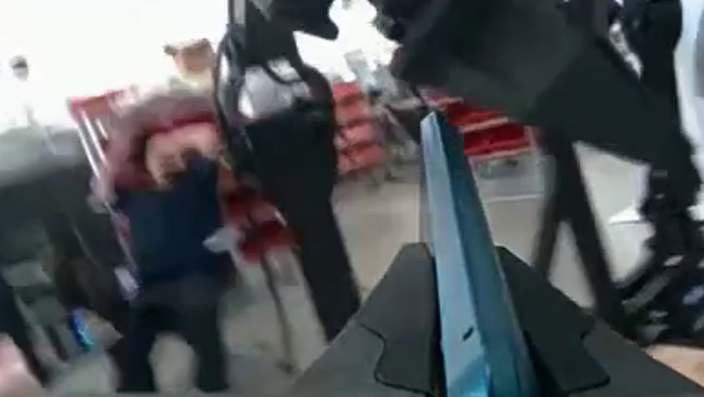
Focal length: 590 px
Measured in 3D, the distance from the thin teal slab at (450, 228) to the spot at pixel (648, 208) is 92 centimeters.
The thin teal slab at (450, 228) is at a depth of 9 centimeters.
Comparing the spot at pixel (615, 142) and the spot at pixel (686, 315), the more distant object is the spot at pixel (686, 315).
Of the spot at pixel (446, 24) and the spot at pixel (648, 208), the camera is farther from the spot at pixel (648, 208).
The distance from the camera to the spot at pixel (524, 102) is 17 centimeters.
Between the spot at pixel (586, 270) and the spot at pixel (244, 61), the one that lies farther from the camera is the spot at pixel (586, 270).
